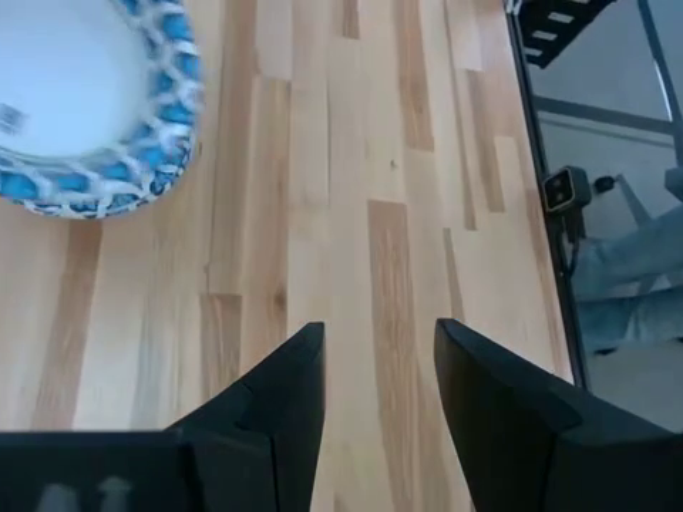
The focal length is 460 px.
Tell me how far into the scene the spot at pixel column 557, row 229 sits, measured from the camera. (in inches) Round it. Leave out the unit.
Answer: 22
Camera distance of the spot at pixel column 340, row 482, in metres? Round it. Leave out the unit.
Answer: 0.41
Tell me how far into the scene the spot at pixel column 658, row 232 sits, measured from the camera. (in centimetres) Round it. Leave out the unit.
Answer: 107
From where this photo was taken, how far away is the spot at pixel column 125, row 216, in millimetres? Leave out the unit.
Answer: 436
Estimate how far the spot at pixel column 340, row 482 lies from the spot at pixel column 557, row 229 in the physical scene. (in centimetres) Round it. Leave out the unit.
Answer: 38
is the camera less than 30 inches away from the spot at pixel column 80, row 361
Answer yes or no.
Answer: yes
